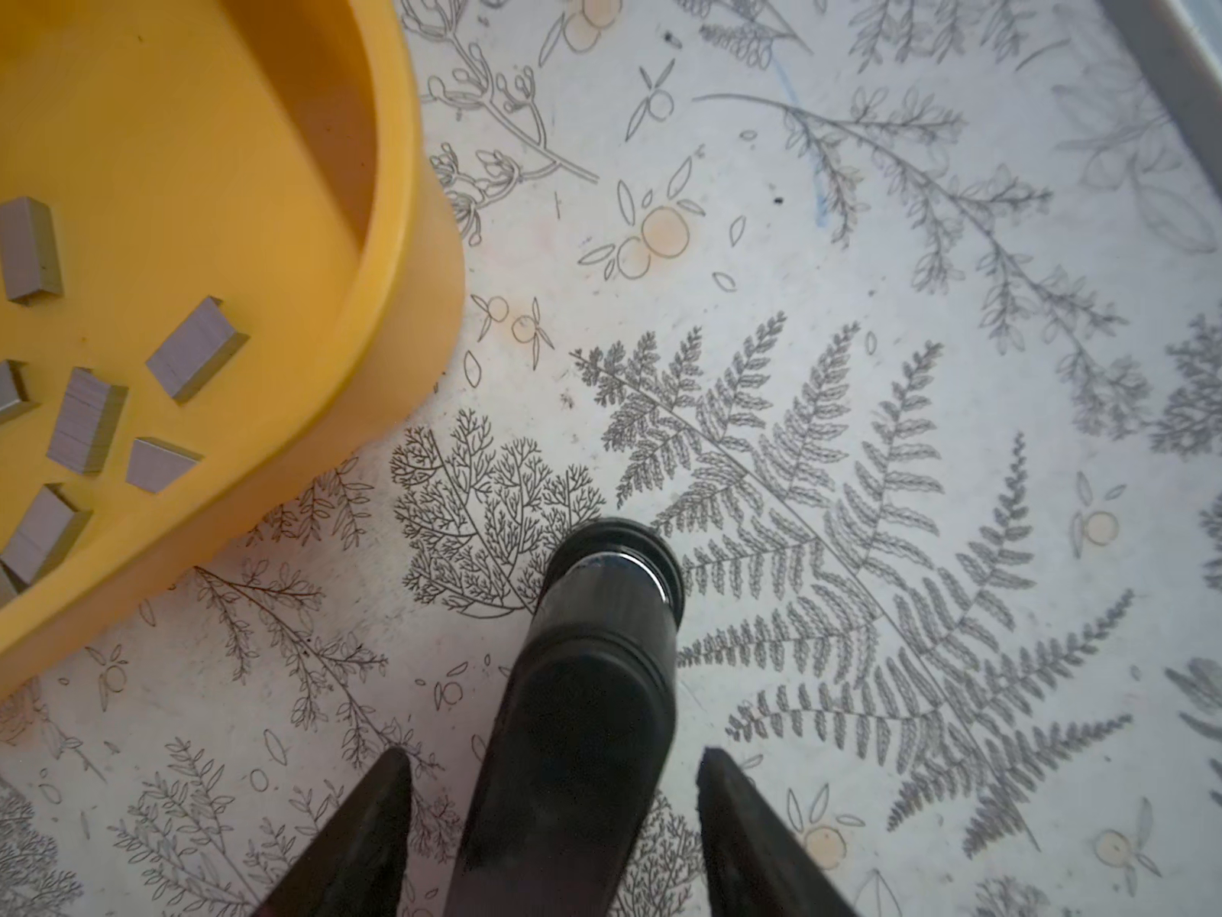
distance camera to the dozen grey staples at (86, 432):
14.8 cm.
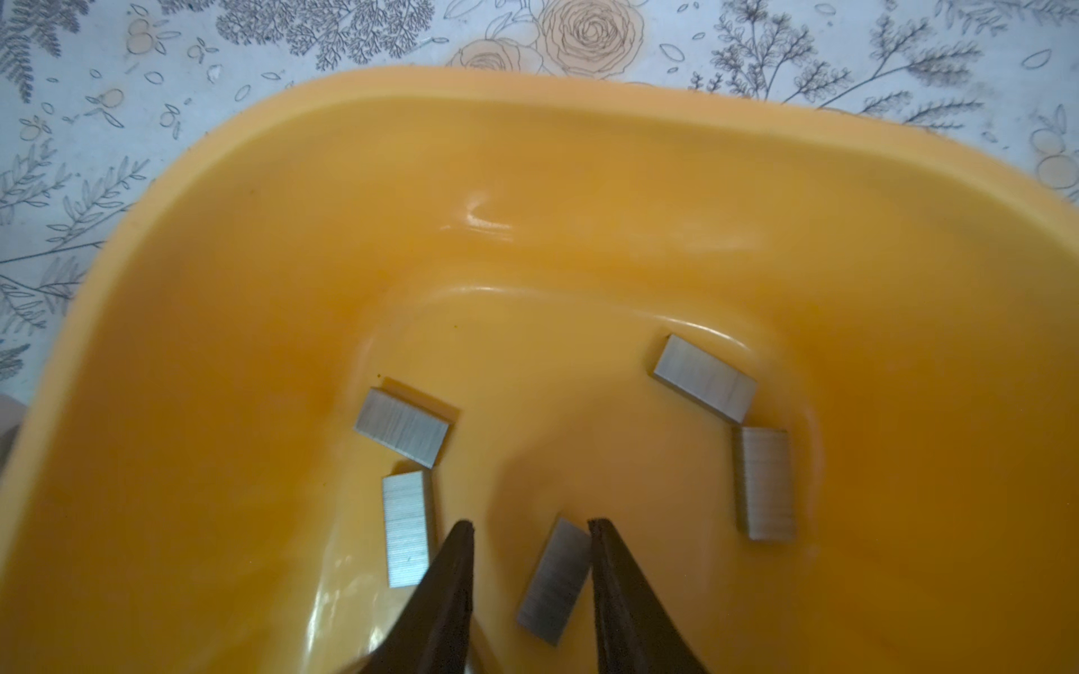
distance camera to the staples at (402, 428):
10.9 cm.
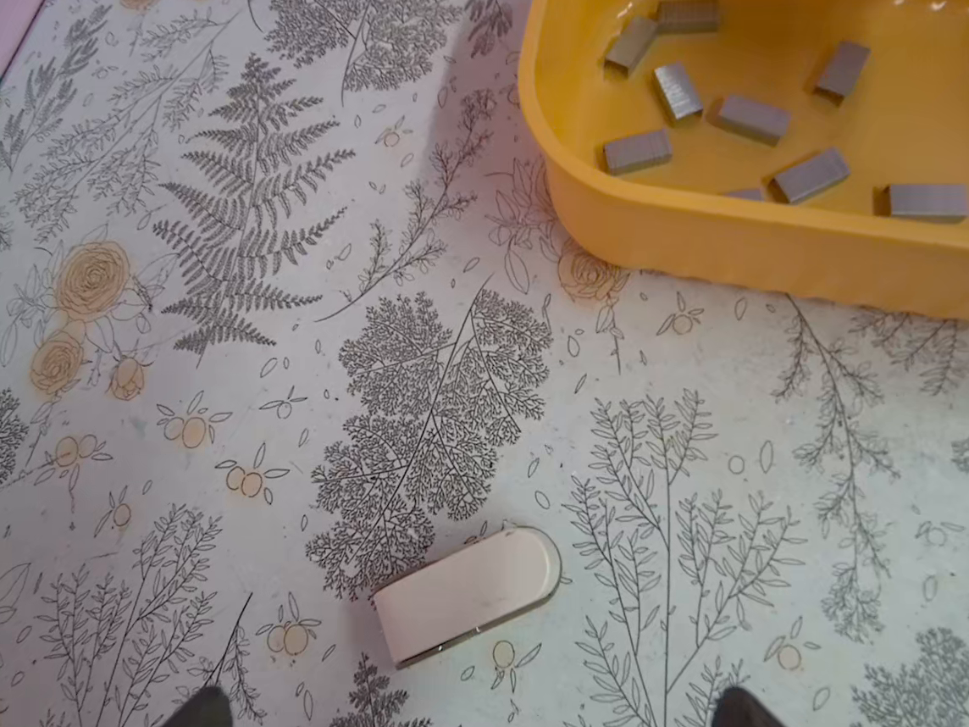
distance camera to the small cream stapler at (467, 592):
17.8 cm.
